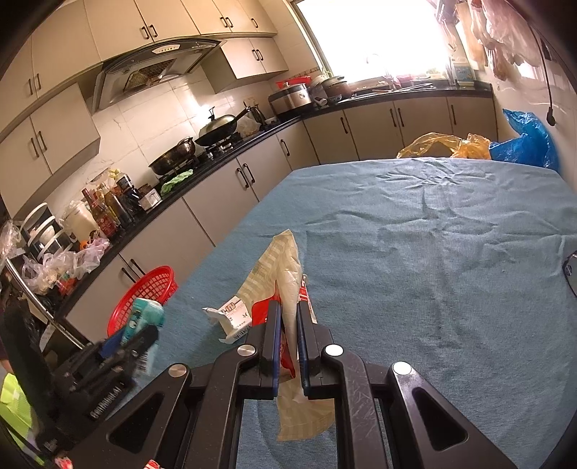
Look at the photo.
Input: Is pixel column 288, row 246 less than 23 cm out from the lens?
Output: Yep
Input: From where the camera is, is pixel column 355, row 135 the more distant one compared to pixel column 183, row 235?
Output: Yep
Input: Looking at this photo, would you say pixel column 241, row 352 is nearer to the camera than pixel column 220, row 194?
Output: Yep
Input: Please compute the straight-line distance between pixel column 343, row 75 and pixel column 220, row 194.
Output: 146.5 cm
Input: What's the distance between pixel column 355, row 135 and pixel column 288, row 246?
Output: 156.5 cm
Input: 300 cm — is pixel column 343, row 75 closer than that to the camera?
Output: Yep
Input: I'd like the distance from the camera to pixel column 238, row 239.
Output: 39.7 cm
